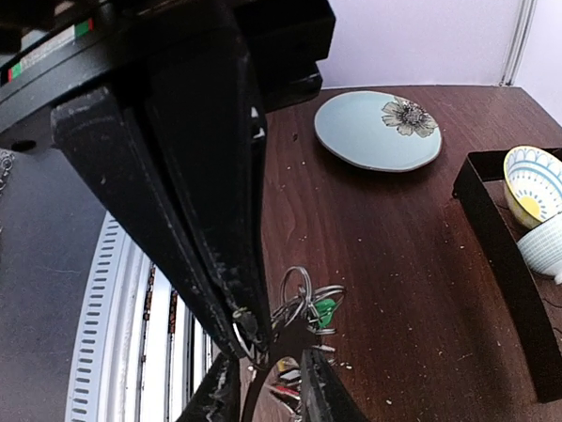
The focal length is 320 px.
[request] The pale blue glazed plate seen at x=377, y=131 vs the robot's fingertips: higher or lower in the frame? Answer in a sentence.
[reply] The pale blue glazed plate seen at x=377, y=131 is higher in the frame.
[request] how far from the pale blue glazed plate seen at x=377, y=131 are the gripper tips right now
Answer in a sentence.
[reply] Measured at the fingertips, my distance to the pale blue glazed plate seen at x=377, y=131 is 43.2 centimeters.
